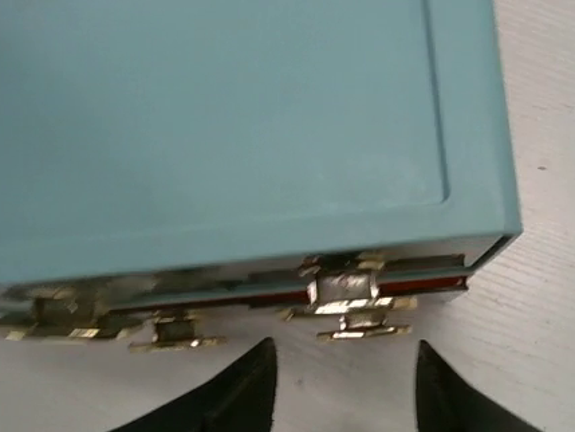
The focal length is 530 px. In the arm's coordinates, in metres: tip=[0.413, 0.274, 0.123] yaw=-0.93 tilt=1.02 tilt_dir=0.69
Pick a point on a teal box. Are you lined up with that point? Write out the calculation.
Teal box: at (192, 129)
Spot straight below the gripper: (370, 357)
Gap right in the picture ≈ -0.030 m
Gap up in the picture ≈ 0.050 m
Picture right, in the arm's axes = (cos(yaw), sin(yaw)) = (cos(-0.93), sin(-0.93)) = (0.598, -0.802)
Picture up, in the arm's axes = (-sin(yaw), cos(yaw)) = (0.802, 0.598)
Move = gap right * picture right + gap up * picture up = -0.030 * (0.598, -0.802) + 0.050 * (0.802, 0.598) = (0.022, 0.054) m
Target = tip + move = (0.413, 0.274) + (0.022, 0.054) = (0.435, 0.328) m
Distance to move = sqrt(0.022^2 + 0.054^2) = 0.058 m
Lined up (within 0.02 m)? 0.058 >= 0.02, so no
